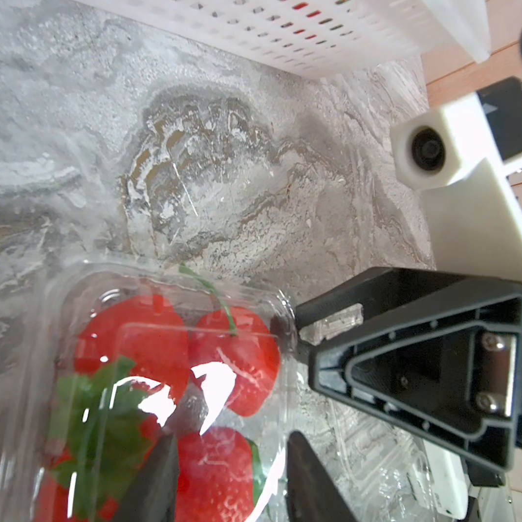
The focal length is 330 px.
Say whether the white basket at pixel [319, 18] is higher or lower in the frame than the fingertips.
Higher.
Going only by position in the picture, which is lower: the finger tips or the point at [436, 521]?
The point at [436, 521].
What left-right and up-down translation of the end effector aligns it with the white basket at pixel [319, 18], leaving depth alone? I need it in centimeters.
4.0 centimetres to the right / 11.2 centimetres up.
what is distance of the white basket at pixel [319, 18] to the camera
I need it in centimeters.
14.9 centimetres.
